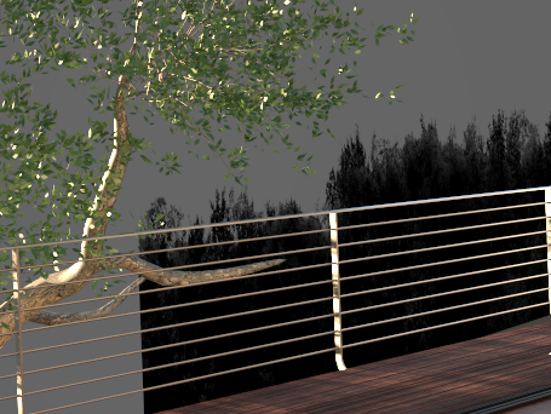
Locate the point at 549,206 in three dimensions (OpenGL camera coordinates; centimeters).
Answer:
(160, 1, -627)

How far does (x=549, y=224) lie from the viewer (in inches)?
247

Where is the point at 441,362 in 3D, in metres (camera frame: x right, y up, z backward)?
(0.81, -0.75, -5.32)

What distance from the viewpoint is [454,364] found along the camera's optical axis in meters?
5.25

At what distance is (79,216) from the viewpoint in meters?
7.64

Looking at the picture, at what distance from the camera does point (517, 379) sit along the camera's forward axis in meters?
4.93

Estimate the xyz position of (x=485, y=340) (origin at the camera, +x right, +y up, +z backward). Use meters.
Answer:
(1.11, -0.71, -5.77)

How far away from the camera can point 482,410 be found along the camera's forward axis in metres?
4.43

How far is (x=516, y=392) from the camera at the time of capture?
185 inches

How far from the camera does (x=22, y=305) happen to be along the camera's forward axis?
36.7ft

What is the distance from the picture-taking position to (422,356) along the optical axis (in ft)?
17.9

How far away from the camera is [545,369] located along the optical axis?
16.7ft
